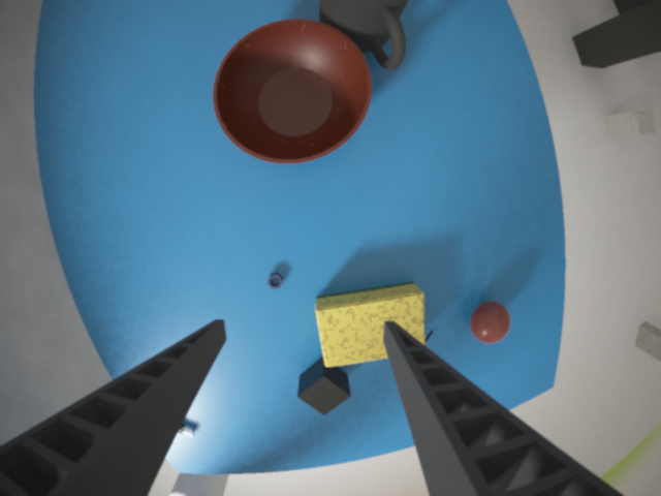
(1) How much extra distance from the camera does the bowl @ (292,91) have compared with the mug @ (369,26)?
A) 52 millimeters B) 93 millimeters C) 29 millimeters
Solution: A
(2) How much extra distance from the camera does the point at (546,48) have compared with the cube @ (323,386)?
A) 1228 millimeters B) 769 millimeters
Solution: B
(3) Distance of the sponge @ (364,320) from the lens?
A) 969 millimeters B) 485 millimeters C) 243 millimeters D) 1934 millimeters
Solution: C
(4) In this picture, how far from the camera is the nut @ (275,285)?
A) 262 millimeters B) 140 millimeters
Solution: A
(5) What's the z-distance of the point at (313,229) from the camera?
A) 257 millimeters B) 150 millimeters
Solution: A
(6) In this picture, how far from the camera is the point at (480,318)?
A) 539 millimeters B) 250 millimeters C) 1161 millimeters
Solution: B
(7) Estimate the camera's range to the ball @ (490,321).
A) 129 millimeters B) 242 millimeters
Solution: B
